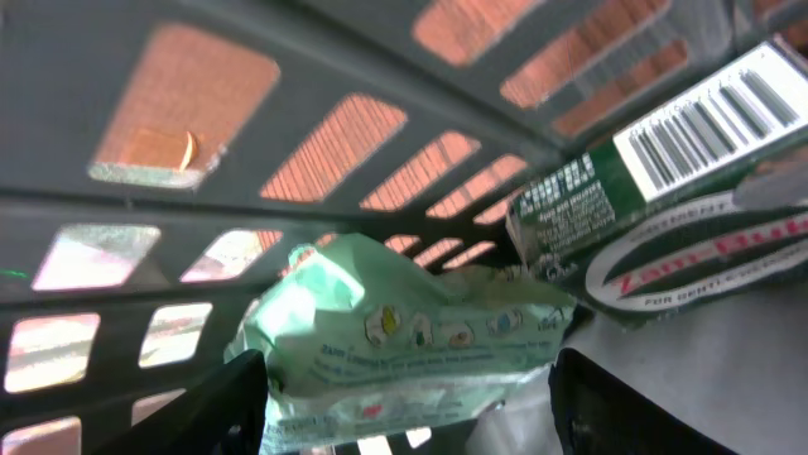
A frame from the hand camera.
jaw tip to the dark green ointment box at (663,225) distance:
67 millimeters
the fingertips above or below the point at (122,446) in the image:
above
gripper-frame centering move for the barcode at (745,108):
right 64 millimeters; up 59 millimeters
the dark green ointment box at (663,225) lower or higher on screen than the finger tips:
higher
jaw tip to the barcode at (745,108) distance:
87 millimeters
